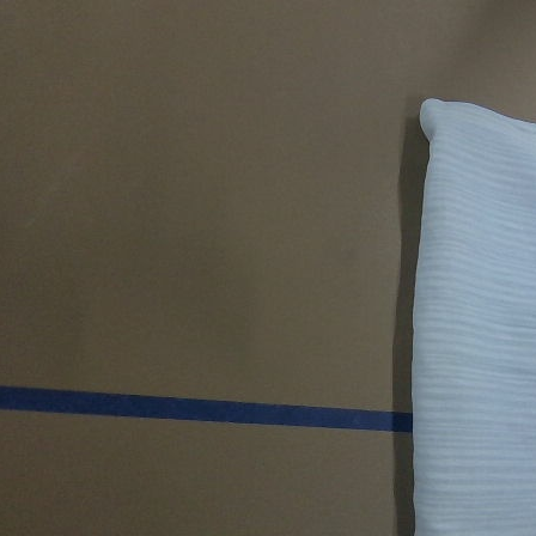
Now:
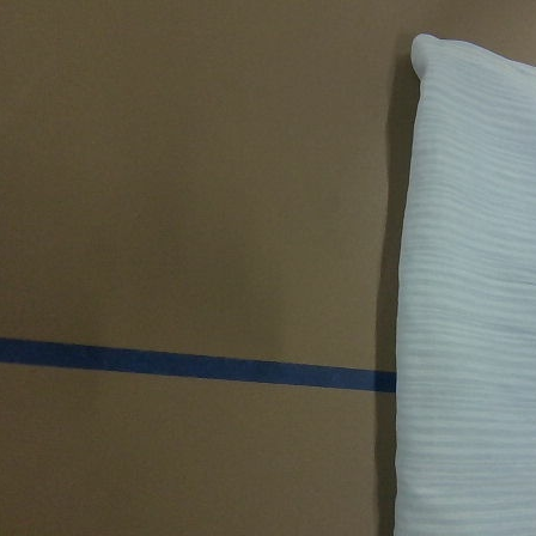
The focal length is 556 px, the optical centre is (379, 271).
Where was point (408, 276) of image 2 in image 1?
[422, 325]
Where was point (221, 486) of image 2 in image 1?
[256, 524]
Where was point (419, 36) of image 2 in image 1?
[427, 101]
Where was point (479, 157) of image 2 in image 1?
[484, 211]
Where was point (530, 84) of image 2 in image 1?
[530, 141]
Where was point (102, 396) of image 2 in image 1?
[147, 443]
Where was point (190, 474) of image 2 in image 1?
[228, 514]
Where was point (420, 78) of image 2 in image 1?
[429, 140]
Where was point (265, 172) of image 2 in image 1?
[290, 231]
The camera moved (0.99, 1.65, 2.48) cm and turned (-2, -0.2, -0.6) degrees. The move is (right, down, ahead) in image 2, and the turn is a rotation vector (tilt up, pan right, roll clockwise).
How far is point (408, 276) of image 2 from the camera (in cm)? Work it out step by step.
In image 1: (422, 325)
Lens distortion: small
Corrected for the turn = (422, 325) rotated by (2, 0.2, 0.6) degrees = (423, 306)
Disparity in y = 306 - 276 = 30 px
Pixels from centre = 306 - 271 = 35 px
Depth = (focal length · move down - pixels from centre · move ahead) / disparity = (556 · 1.65 - 35 · 2.48) / 30 = (917.4 - 86.8) / 30 = 830.6 / 30 = 27.7 cm
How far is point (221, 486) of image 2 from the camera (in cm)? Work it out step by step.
In image 1: (256, 524)
Lens distortion: small
Corrected for the turn = (256, 524) rotated by (2, 0.2, 0.6) degrees = (257, 499)
Disparity in x = 257 - 221 = 36 px
Pixels from centre = 257 - 379 = -122 px
Depth = (focal length · move right - pixels from centre · move ahead) / disparity = (556 · 0.99 - (-122) · 2.48) / 36 = (550.44 - (-302.56)) / 36 = 853 / 36 = 23.7 cm
